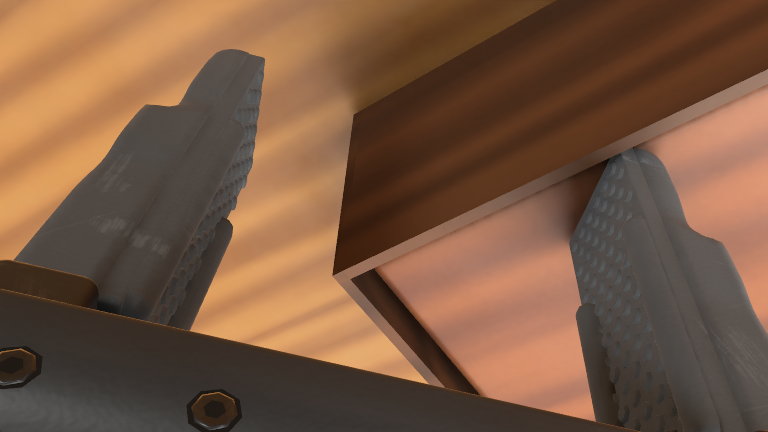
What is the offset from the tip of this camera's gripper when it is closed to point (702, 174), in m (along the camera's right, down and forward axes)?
(0.060, 0.004, -0.002)

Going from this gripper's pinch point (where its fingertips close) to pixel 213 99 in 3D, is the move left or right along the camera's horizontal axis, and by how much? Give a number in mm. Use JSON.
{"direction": "left", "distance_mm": 40}

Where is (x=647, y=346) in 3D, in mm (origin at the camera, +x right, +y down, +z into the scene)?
(42, 21, 111)

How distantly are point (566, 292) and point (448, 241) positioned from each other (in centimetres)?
3.4

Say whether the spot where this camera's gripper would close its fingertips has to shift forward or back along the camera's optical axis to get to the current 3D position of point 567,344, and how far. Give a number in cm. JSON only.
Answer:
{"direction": "forward", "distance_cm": 3.0}

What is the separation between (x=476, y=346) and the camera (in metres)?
0.184

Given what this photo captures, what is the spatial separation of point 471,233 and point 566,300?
0.033 m

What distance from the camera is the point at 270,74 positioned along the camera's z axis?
0.724 ft

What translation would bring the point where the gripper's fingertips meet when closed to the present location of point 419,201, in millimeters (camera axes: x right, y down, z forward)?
(-1, 10, 13)

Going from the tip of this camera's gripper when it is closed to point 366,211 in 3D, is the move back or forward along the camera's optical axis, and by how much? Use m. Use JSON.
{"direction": "forward", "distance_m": 0.024}

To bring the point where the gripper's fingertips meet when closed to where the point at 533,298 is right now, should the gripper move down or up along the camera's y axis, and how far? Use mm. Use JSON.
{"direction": "down", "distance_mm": 34}

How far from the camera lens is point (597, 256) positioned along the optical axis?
14.2 cm

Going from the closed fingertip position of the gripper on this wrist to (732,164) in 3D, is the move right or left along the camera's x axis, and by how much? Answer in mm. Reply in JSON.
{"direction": "right", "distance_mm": 65}

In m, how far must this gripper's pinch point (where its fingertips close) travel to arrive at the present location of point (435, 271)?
0.032

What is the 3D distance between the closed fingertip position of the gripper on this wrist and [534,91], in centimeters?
3.9

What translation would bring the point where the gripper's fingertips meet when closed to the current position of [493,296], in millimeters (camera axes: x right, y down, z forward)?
(18, 34, 21)

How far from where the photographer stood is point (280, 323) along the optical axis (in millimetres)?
288

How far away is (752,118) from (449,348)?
9.1 centimetres

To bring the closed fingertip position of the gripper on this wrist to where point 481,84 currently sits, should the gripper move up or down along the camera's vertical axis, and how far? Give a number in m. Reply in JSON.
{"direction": "up", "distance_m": 0.023}

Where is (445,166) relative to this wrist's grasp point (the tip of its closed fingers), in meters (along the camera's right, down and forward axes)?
(0.006, 0.001, 0.018)
